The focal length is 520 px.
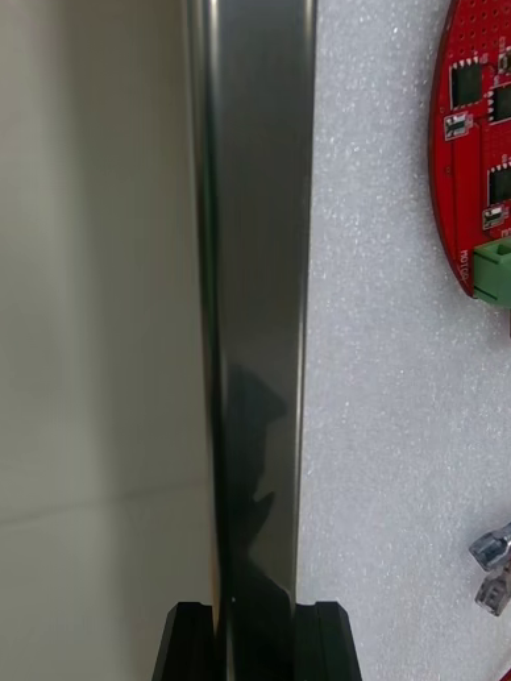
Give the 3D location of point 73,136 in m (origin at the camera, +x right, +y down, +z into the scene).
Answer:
(-0.033, -0.037, 0.096)

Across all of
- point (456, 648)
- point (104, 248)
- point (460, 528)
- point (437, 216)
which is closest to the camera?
point (104, 248)

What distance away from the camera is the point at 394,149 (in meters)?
0.117

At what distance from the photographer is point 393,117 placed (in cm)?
11.4

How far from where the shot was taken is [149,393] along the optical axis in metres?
0.120

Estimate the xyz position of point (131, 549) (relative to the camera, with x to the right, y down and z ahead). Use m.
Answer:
(-0.033, 0.055, 0.135)

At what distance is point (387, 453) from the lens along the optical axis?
0.153 meters

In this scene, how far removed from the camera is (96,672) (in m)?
0.147

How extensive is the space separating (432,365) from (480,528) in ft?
0.253

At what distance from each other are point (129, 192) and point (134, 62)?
0.89 inches

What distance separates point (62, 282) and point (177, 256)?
2.4 cm

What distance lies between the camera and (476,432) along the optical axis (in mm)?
161

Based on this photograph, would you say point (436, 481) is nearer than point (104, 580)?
No

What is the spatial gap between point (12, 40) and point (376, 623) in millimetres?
199

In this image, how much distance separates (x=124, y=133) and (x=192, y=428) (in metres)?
0.067

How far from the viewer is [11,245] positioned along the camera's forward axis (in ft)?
0.327

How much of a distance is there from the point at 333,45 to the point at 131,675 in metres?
0.175

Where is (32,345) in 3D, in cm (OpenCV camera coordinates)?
(-4.6, 0.1, 10.8)

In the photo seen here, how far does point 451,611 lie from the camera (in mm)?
196

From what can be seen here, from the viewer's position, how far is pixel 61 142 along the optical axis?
0.315 ft

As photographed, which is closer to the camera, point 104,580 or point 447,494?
point 104,580

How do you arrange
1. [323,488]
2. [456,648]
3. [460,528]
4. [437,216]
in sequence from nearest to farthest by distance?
[437,216] → [323,488] → [460,528] → [456,648]

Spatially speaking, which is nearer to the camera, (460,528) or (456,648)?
(460,528)
